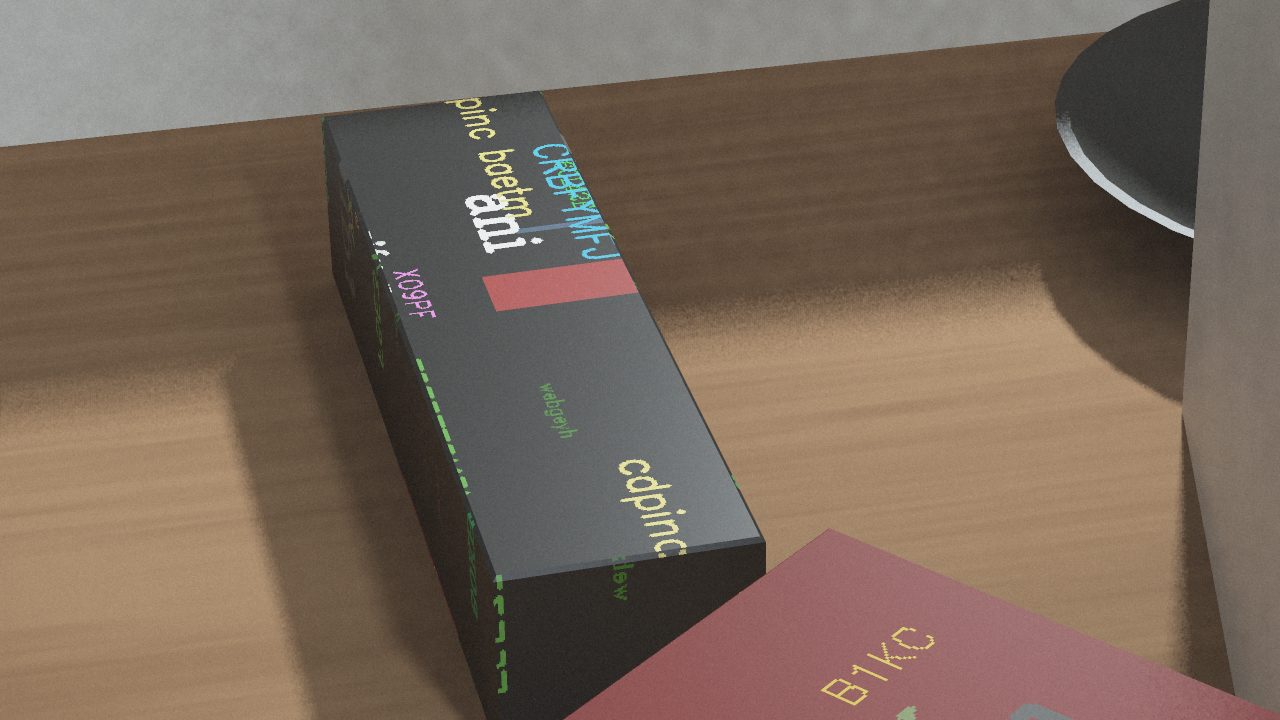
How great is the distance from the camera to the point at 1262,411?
587 mm

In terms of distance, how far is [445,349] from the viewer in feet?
2.15

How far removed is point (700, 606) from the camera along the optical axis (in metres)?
0.60

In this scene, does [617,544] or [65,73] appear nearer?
[617,544]

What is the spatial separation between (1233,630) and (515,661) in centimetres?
12.9

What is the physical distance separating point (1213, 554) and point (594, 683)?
0.413 feet

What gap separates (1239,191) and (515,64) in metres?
0.32

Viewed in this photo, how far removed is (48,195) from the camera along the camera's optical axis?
31.35 inches

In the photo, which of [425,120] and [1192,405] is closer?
[1192,405]

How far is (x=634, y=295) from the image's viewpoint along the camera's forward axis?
2.203 ft

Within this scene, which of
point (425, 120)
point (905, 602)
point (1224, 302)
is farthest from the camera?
point (425, 120)

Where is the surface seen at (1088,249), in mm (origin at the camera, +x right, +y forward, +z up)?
(97, 765, 24)

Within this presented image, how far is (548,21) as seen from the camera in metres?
0.89

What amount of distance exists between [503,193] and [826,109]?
14.0 cm

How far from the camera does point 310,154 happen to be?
0.81m

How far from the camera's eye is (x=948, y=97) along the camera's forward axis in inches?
32.71

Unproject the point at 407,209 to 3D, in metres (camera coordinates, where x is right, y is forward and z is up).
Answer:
(-0.046, 0.704, 0.030)

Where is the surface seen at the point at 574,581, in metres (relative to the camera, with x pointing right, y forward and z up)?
(-0.011, 0.593, -0.037)

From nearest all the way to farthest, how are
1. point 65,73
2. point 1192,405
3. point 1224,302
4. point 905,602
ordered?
1. point 905,602
2. point 1224,302
3. point 1192,405
4. point 65,73

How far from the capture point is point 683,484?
2.011 feet

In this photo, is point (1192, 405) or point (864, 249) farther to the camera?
point (864, 249)

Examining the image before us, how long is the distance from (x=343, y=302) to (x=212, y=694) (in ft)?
0.46

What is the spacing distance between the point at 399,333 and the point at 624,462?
66 millimetres
